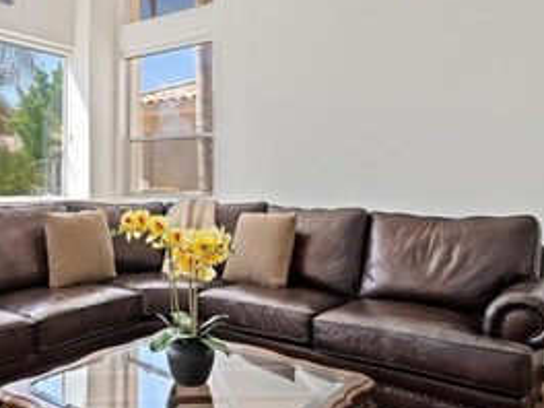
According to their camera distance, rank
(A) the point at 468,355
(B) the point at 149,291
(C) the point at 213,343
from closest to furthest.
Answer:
(C) the point at 213,343 → (A) the point at 468,355 → (B) the point at 149,291

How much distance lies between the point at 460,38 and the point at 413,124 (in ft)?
1.88

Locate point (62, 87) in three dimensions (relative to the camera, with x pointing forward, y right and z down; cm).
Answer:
(464, -202, -112)

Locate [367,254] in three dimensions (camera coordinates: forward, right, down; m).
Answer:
(3.22, 0.50, 0.28)

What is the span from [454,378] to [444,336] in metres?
0.16

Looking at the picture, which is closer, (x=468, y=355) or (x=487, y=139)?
(x=468, y=355)

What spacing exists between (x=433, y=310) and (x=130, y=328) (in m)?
1.58

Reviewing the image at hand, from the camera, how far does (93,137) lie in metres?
4.67

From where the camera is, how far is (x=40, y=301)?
2542 mm

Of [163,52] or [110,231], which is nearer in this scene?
[110,231]

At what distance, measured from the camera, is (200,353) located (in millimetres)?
1715

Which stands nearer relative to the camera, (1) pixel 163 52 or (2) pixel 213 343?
(2) pixel 213 343

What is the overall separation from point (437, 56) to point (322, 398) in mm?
2473

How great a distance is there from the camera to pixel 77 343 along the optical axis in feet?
8.38

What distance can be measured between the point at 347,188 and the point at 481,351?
1700 millimetres

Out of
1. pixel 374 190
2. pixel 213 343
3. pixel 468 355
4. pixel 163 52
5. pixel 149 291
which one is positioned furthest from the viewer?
pixel 163 52

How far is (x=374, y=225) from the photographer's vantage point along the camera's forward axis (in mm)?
3258

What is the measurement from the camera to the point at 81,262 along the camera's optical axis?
3.00 m

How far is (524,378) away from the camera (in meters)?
2.24

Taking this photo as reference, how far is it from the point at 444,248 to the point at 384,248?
1.00 feet

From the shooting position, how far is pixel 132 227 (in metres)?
1.79

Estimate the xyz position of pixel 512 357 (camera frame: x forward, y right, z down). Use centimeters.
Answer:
(226, 87, 58)

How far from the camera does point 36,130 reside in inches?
171
